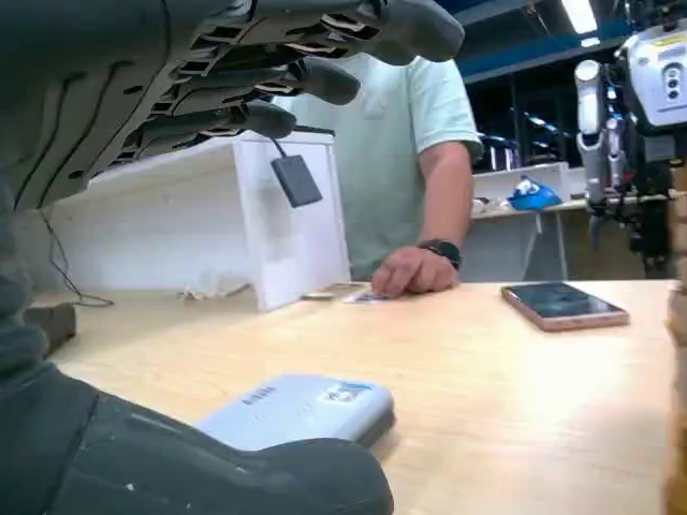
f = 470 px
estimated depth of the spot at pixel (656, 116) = 171.7 cm
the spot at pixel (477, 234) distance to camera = 316.9 cm
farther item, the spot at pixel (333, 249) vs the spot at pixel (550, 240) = the spot at pixel (550, 240)
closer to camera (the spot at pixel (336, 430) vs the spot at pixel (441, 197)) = the spot at pixel (336, 430)
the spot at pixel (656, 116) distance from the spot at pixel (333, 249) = 160.9 cm
